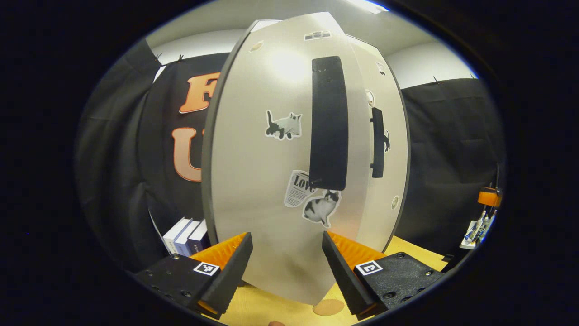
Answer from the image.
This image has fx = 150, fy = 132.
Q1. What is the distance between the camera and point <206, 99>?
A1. Around 24.2 inches

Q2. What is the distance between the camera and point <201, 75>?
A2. Around 23.6 inches

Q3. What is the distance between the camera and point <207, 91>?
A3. Around 24.2 inches

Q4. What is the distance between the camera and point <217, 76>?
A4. Around 24.8 inches

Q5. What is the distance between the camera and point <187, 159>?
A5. Around 24.1 inches

